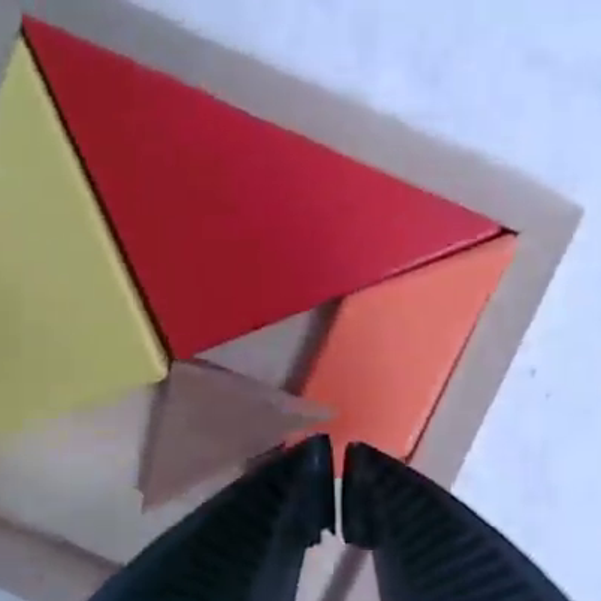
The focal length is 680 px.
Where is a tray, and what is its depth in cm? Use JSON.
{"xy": [540, 257], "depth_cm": 13.8}
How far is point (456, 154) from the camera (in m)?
0.135
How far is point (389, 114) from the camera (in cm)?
14.4
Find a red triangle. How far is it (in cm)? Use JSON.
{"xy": [251, 225], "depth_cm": 13.7}
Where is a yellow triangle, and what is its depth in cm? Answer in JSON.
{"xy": [14, 286], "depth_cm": 14.0}
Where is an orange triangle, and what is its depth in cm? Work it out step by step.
Pixel: (404, 350)
Opposite edges: (341, 300), (457, 359)
Size in pixels = √((457 - 341)² + (359 - 300)²) = 130 px
True size ≈ 2.7 cm
Depth = focal length × true size / size in pixels = 680 × 2.7 / 130 = 14.1 cm
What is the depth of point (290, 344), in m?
0.146
